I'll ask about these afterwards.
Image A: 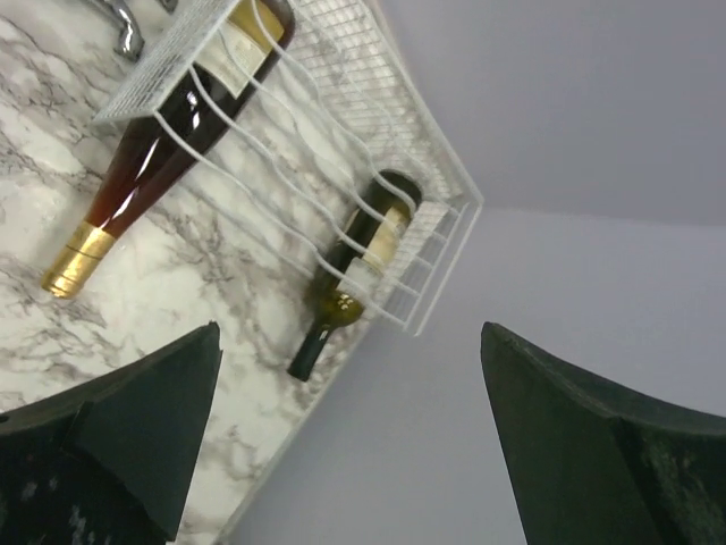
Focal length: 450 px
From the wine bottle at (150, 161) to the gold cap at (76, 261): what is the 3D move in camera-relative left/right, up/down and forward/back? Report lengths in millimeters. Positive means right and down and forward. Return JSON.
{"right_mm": -53, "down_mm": 84, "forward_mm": -14}

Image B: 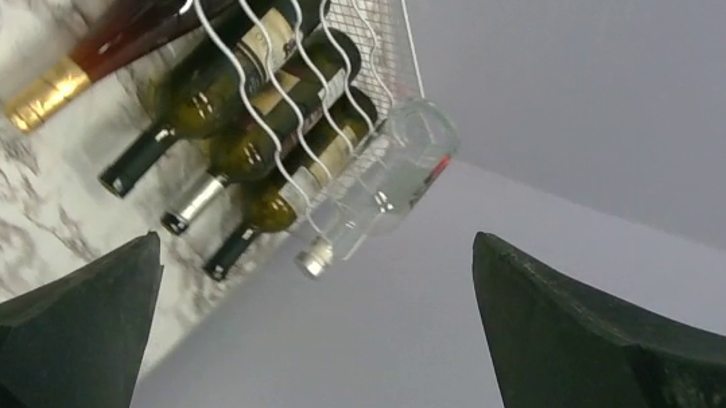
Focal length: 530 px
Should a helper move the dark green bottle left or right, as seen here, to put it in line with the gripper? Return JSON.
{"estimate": "right"}

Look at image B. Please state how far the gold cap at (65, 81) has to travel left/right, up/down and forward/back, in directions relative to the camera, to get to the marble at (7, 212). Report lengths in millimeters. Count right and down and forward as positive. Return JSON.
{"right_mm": -72, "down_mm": 103, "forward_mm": 44}

